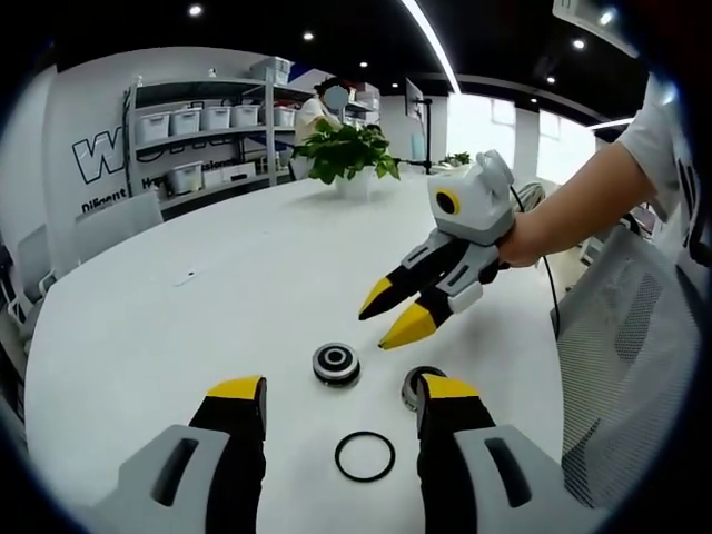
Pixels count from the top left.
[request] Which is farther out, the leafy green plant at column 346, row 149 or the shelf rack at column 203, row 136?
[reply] The shelf rack
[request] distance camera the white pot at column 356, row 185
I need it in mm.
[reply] 813 millimetres
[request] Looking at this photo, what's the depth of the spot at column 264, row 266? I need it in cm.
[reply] 39.3 centimetres
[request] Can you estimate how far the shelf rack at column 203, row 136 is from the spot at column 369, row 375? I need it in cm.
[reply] 225.4 centimetres
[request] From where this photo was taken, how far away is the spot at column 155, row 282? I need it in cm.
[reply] 34.2 centimetres
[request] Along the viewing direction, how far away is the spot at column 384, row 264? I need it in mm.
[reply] 403 millimetres
